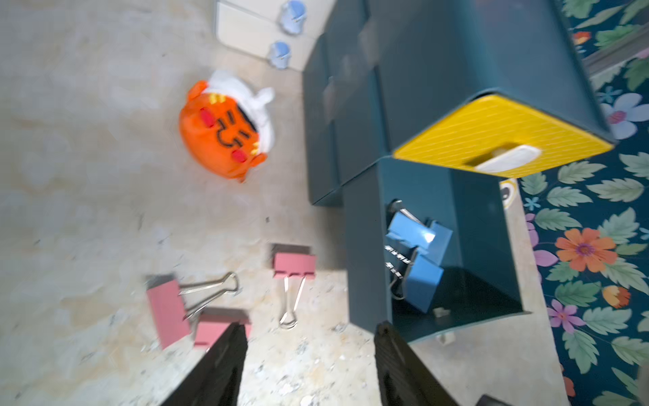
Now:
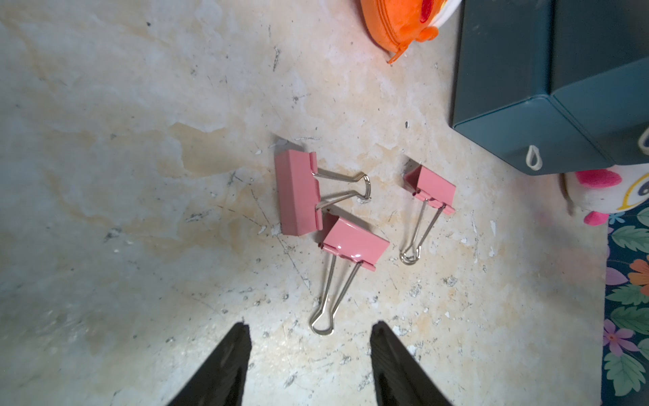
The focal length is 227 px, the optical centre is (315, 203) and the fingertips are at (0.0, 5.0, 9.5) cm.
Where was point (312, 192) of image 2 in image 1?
[179, 308]
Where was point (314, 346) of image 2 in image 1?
out of view
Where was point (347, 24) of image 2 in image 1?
[198, 171]
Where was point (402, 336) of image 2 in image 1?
[294, 391]
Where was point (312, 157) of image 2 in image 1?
[174, 283]
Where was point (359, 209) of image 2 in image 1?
[232, 301]
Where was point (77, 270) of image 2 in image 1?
out of view
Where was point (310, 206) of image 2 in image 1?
[178, 319]
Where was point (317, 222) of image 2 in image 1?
[184, 330]
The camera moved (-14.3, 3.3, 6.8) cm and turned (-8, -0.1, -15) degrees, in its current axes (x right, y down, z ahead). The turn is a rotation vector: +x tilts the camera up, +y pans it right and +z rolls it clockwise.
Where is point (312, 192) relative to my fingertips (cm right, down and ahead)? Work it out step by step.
In image 1: (179, 308)
Lens distortion: small
Corrected for the turn = (179, 308) rotated by (8, 0.1, 15) degrees = (168, 236)
Disparity in x = 168 - 312 = -144 px
Pixels from centre = 168 - 315 = -147 px
Depth = (focal length · move right - pixels from centre · move ahead) / disparity = (227 · (-14.3) - (-147) · 6.8) / (-144) = (-3246.1 - (-999.6)) / (-144) = -2246.5 / (-144) = 15.6 cm
Right of the camera = (x - centre x) · depth / focal length = (312 - 315) · 15.6 / 227 = -0.2 cm
Down from the camera = (y - centre y) · depth / focal length = (192 - 203) · 15.6 / 227 = -0.8 cm
From the fingertips = (right, down, depth) - fingertips = (-0.2, -0.8, 15.6) - (0.0, 5.0, 9.5) = (-0.2, -5.8, 6.1) cm
Between the fingers? no
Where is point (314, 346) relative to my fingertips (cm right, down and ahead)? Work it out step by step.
In image 1: out of view, so can't triangulate
Depth ≈ 16.3 cm
Right of the camera ≈ 0.0 cm
Down from the camera ≈ 9.6 cm
From the fingertips = (right, down, depth) - fingertips = (0.0, 9.6, 16.3) - (0.0, 5.0, 9.5) = (0.0, 4.6, 6.8) cm
Between the fingers? no
